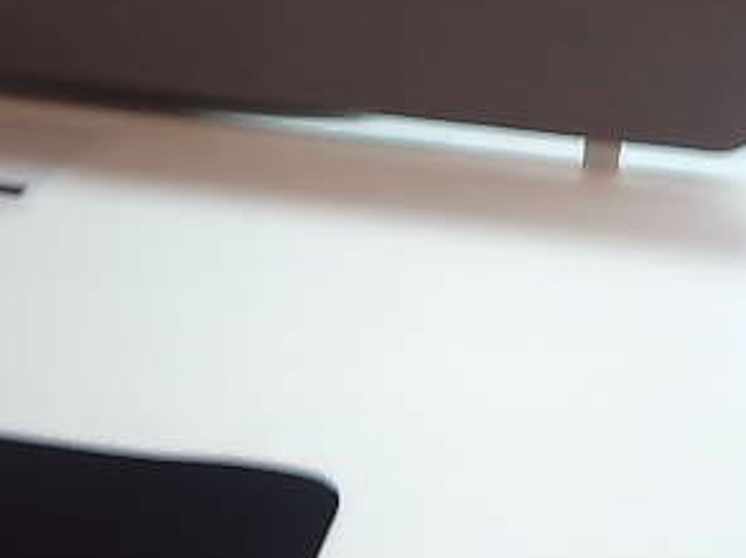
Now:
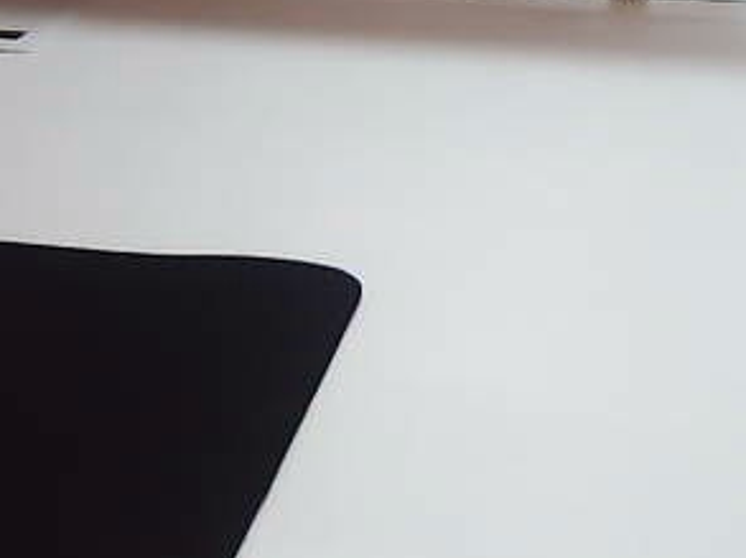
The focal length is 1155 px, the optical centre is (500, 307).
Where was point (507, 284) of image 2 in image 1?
[477, 495]
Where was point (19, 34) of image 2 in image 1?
[19, 188]
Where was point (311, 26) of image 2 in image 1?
[300, 189]
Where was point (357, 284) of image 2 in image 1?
[335, 494]
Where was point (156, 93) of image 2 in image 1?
[151, 262]
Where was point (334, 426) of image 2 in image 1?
out of view
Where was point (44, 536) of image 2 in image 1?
out of view
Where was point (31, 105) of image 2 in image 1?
[31, 273]
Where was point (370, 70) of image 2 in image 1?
[355, 243]
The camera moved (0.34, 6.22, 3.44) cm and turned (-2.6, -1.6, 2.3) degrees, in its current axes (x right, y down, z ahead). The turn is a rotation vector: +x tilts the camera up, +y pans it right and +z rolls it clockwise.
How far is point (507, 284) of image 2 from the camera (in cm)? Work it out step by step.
In image 1: (477, 495)
Lens distortion: small
With the camera's turn undone = (477, 495) rotated by (2.6, 1.6, -2.3) degrees = (516, 442)
Shift in y = 442 - 284 = 158 px
Pixels from centre = 442 - 307 = 135 px
Depth = (focal length · move down - pixels from centre · move ahead) / shift = (1155 · 6.22 - 135 · 3.44) / 158 = (7184.1 - 464.4) / 158 = 6719.7 / 158 = 42.5 cm
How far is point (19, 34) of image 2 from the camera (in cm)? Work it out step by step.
In image 1: (19, 188)
Lens distortion: small
With the camera's turn undone = (19, 188) rotated by (2.6, 1.6, -2.3) degrees = (49, 155)
Shift in y = 155 - 34 = 121 px
Pixels from centre = 155 - 307 = -152 px
Depth = (focal length · move down - pixels from centre · move ahead) / shift = (1155 · 6.22 - (-152) · 3.44) / 121 = (7184.1 - (-522.88)) / 121 = 7706.98 / 121 = 63.7 cm
